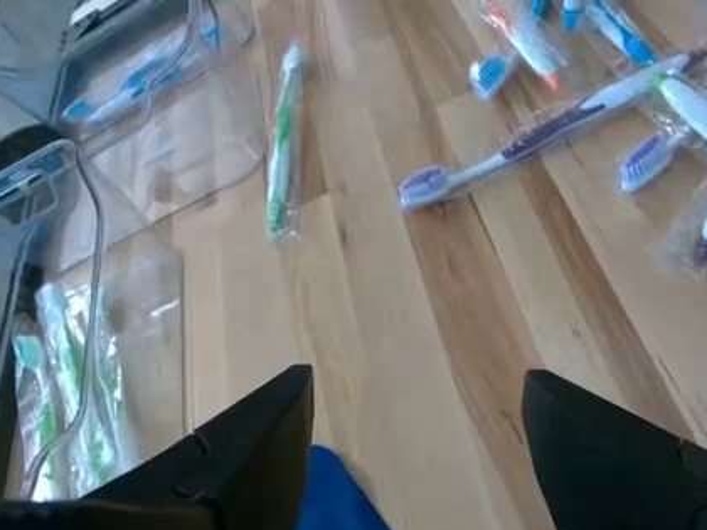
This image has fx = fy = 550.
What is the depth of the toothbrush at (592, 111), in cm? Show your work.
Real size ≈ 18.3 cm
Endpoints: (399, 200), (701, 62)
Apparent size = √((701 − 399)² + (200 − 62)²) = 332 px
Depth = focal length × real size / apparent size = 550 × 18.3 / 332 = 30.3 cm
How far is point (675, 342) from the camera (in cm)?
23.9
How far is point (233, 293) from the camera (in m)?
0.37
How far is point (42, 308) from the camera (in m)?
0.41
